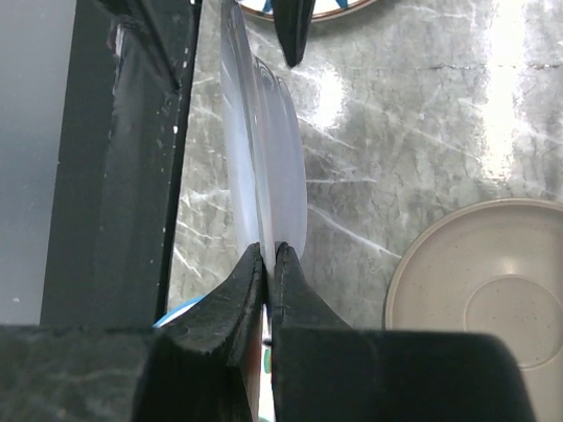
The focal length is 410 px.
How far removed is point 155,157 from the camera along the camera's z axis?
32.7 cm

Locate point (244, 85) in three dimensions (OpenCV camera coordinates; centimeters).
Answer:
(-1.3, -4.5, 14.5)

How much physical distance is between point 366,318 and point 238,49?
0.19 meters

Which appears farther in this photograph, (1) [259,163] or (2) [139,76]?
(2) [139,76]

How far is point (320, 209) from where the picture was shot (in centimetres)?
28.2

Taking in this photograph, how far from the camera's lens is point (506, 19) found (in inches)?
9.79

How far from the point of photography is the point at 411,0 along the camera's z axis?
0.27 metres

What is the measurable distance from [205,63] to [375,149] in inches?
5.93

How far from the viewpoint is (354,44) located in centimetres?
28.0

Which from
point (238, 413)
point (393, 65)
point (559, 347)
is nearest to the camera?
point (238, 413)

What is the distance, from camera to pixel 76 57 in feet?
1.16

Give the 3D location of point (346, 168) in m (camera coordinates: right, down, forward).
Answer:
(0.044, -0.029, 0.277)

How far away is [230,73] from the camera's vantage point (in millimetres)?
153

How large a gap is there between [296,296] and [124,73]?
30.7 cm

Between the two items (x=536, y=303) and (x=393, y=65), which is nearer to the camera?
(x=536, y=303)

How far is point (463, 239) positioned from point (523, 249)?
34mm

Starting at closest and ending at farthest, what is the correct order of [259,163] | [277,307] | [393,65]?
[277,307] < [259,163] < [393,65]

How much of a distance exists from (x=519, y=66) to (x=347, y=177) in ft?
0.41

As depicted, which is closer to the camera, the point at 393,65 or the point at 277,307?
the point at 277,307

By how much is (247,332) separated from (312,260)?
0.690 ft

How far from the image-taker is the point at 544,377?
23.1 centimetres

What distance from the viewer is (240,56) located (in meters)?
0.14

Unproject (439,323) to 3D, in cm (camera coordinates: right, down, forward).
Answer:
(9.6, 6.8, 24.9)
